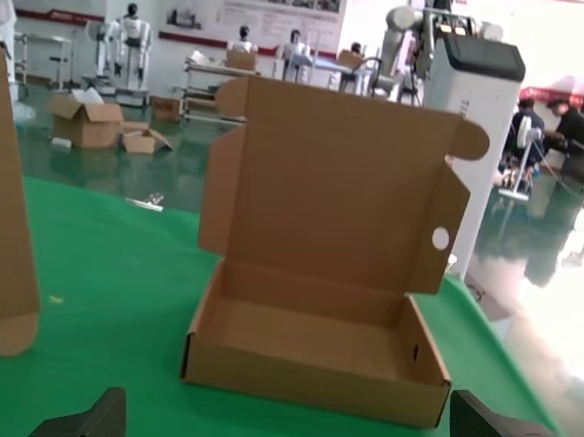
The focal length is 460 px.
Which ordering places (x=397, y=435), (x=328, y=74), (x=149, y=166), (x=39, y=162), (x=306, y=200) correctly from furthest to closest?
(x=328, y=74), (x=149, y=166), (x=39, y=162), (x=306, y=200), (x=397, y=435)

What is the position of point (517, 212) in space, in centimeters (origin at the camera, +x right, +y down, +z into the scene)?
(227.5, -6.7, 471.5)

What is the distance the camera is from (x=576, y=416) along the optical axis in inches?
68.21

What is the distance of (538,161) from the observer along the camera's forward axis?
5.367 m

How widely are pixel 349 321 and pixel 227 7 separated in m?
5.778

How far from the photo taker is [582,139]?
5788 millimetres

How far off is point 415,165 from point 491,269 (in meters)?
2.817

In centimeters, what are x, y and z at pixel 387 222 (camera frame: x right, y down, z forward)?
(11.2, 0.5, 55.1)

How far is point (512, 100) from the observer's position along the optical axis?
1.641 m

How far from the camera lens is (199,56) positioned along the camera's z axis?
17.039 ft

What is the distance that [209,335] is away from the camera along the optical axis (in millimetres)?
495

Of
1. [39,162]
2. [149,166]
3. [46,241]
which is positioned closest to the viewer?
[46,241]

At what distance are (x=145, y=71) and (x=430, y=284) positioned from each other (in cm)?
573.6

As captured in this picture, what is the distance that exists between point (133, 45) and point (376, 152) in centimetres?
580.1

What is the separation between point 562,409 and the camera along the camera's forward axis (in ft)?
5.767

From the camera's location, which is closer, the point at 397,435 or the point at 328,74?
the point at 397,435

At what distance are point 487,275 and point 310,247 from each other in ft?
8.847

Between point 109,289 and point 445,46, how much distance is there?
5.020 feet

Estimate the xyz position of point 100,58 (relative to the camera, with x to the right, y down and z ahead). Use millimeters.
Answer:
(-2370, -1987, 5556)

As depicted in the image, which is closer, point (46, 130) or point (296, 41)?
point (46, 130)

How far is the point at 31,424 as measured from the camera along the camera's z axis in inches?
13.26

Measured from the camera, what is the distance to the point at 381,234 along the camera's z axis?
0.556m

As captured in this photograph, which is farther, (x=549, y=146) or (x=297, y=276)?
(x=549, y=146)
